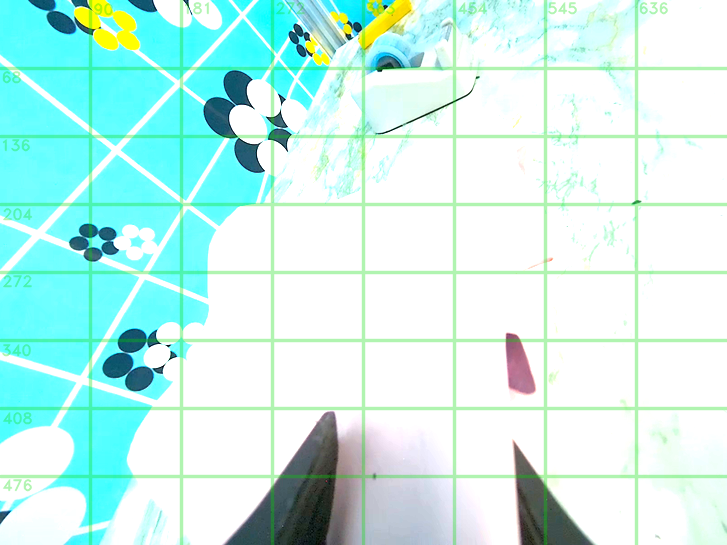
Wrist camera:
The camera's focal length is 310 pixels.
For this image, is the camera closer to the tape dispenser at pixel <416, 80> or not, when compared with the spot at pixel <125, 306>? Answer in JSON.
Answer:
{"value": true}
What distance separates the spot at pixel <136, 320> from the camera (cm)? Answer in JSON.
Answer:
{"value_cm": 39.2}
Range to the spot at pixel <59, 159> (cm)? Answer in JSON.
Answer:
{"value_cm": 35.5}
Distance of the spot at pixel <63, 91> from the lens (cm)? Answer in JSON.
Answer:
{"value_cm": 35.8}
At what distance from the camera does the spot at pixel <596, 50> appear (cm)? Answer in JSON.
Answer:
{"value_cm": 18.2}
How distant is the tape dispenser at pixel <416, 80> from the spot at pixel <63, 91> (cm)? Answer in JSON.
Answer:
{"value_cm": 37.5}
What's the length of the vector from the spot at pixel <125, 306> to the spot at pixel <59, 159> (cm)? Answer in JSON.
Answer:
{"value_cm": 15.5}
